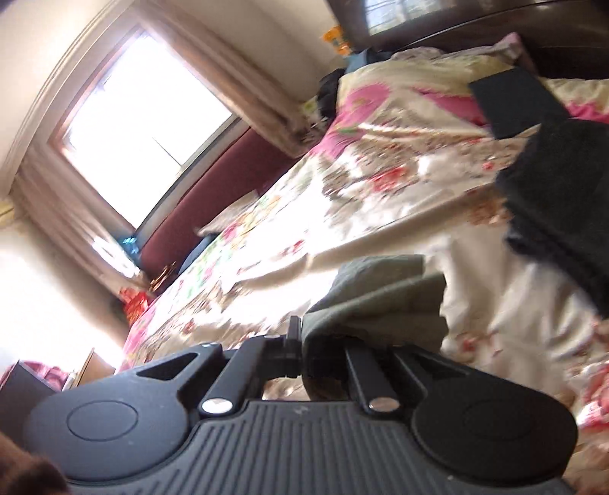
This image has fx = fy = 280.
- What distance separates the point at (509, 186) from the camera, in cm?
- 22.8 cm
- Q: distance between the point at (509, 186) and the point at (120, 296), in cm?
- 279.2 cm
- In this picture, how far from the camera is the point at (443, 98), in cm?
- 49.9 cm
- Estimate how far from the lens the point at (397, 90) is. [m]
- 0.641 m
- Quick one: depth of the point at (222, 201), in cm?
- 218.5 cm
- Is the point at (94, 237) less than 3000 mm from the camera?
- yes
